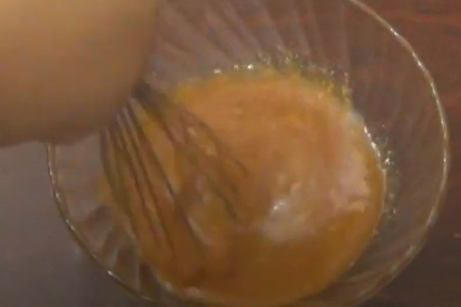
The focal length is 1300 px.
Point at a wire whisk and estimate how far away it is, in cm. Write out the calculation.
Location: (171, 175)
Opposite edges: (129, 99), (211, 245)
Apparent size = sqrt((211 - 129)^2 + (245 - 99)^2) = 167 px
True size: about 8.5 cm
Distance from the camera = focal length * true size / apparent size = 1300 * 8.5 / 167 = 66.2 cm
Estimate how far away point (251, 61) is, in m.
0.753
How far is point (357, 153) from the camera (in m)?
0.718
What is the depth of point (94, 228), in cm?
64.2
